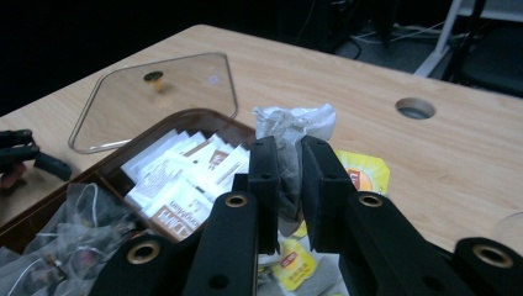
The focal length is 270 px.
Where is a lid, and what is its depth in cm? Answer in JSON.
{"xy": [142, 93], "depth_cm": 46.6}
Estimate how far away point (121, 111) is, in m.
0.431
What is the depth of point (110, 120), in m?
0.417
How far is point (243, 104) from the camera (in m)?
0.411
